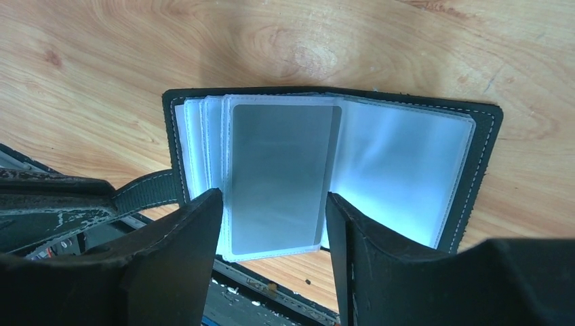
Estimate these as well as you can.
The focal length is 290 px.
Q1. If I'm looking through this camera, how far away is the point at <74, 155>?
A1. 26.0 cm

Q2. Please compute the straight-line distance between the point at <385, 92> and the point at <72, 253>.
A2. 36.7 cm

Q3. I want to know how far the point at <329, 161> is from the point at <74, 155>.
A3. 23.8 cm

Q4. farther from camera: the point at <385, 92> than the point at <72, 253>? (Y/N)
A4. N

